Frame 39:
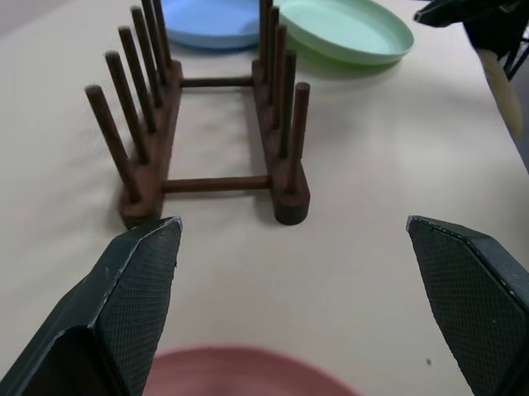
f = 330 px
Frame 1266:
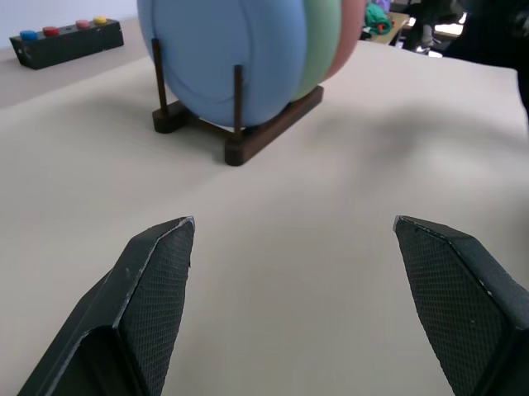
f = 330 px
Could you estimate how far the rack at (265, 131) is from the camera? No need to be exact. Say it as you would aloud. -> thirty-three centimetres
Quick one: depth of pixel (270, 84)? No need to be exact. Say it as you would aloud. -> twenty-eight centimetres
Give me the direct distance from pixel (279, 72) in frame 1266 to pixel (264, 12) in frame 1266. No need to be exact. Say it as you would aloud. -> five centimetres
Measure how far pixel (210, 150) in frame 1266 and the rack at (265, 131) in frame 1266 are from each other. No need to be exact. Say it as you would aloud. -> six centimetres
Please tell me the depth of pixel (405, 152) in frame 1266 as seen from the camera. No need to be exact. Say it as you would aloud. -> thirty-four centimetres
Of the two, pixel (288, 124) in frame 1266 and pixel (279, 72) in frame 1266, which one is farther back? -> pixel (288, 124) in frame 1266
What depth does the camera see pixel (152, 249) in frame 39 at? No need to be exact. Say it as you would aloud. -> eight centimetres
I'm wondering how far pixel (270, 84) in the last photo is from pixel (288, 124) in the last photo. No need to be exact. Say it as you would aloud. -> nine centimetres
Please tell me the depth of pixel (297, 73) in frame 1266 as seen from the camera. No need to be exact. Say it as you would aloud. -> twenty-eight centimetres
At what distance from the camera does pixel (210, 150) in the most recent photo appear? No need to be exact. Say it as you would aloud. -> thirty-two centimetres
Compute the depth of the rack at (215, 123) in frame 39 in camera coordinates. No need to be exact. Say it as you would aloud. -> twenty-nine centimetres
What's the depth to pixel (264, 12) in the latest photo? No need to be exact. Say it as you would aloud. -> twenty-four centimetres
